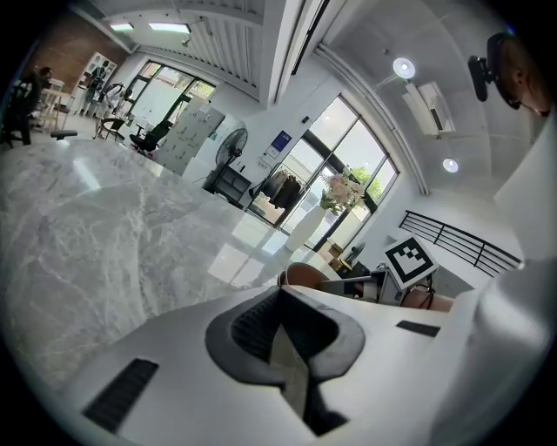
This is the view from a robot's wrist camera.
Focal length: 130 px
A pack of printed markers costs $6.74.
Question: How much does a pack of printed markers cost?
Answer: A pack of printed markers costs $6.74.

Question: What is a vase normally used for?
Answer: A vase is normally used for holding flowers.

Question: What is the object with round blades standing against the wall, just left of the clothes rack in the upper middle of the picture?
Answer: It is a black standing fan.

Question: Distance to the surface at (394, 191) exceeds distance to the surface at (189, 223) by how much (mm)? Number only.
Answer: 3518

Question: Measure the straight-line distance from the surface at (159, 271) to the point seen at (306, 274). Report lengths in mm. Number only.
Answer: 231

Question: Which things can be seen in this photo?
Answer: The photo shows a marble-patterned floor, large windows, a fan, hanging clothes, flowers in a white vase, a black-and-white square marker, chairs, ceiling lights and a black railing.

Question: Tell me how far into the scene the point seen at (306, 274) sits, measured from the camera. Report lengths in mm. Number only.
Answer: 235

